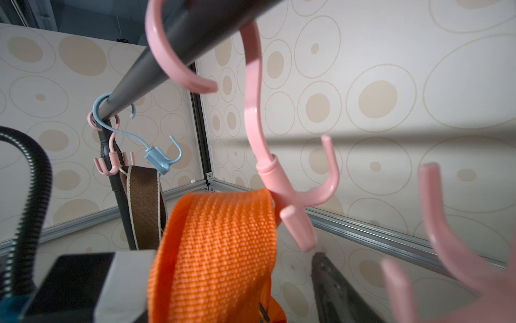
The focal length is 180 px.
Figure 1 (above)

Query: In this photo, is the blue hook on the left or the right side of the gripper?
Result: left
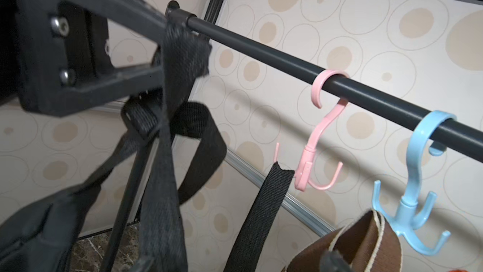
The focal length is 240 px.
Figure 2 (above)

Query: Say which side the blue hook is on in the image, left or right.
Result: right
